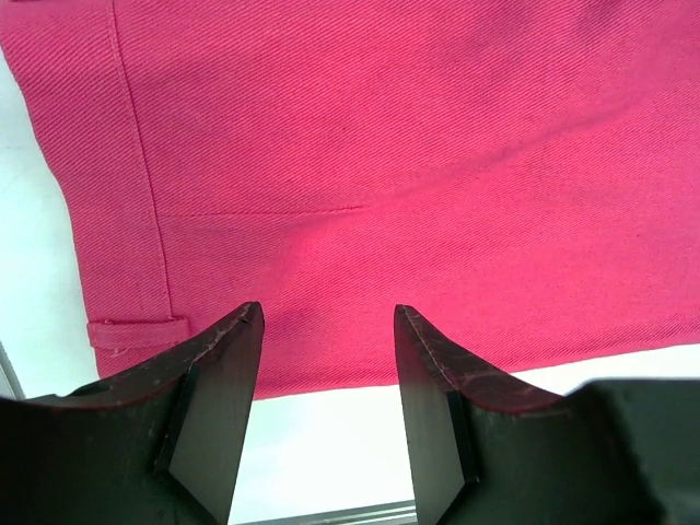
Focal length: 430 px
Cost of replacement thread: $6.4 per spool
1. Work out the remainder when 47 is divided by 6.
The remainder is 5, because 6 times 7 is 42.
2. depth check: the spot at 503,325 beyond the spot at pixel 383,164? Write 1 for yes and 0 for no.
1
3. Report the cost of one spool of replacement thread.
$6.4 per spool
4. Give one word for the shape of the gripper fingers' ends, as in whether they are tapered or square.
tapered
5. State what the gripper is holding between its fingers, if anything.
nothing, the jaws are open
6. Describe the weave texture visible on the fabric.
fine diagonal ribbing
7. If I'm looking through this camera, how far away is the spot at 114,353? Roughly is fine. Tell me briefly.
21 cm, roughly.
